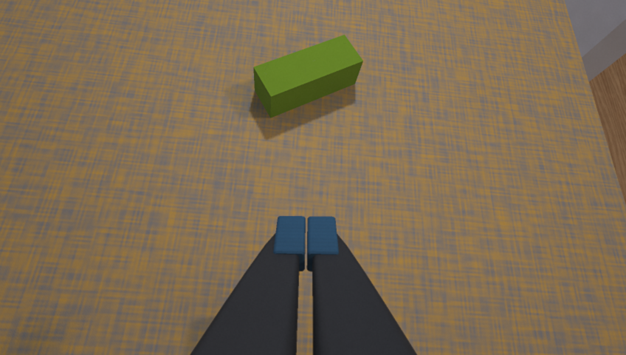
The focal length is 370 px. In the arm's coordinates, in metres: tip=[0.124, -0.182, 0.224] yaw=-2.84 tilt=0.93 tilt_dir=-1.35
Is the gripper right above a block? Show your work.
Block: at (306, 75)
Going straight down, the gripper lands at: (283, 286)
Offset right in the image ~ 0.013 m
Offset up in the image ~ 0.172 m
Image right, in the arm's axes = (cos(yaw), sin(yaw)) = (cos(-2.84), sin(-2.84)) = (-0.955, -0.297)
Image up, in the arm's axes = (-sin(yaw), cos(yaw)) = (0.297, -0.955)
Move = offset right * image right + offset up * image up = 0.013 * (-0.955, -0.297) + 0.172 * (0.297, -0.955) = (0.039, -0.168) m
New position = tip + move = (0.124, -0.182) + (0.039, -0.168) = (0.163, -0.350) m
Distance to move = sqrt(0.039**2 + (-0.168)**2) = 0.172 m
Lined up (within 0.02 m)? 0.172 >= 0.02, so no
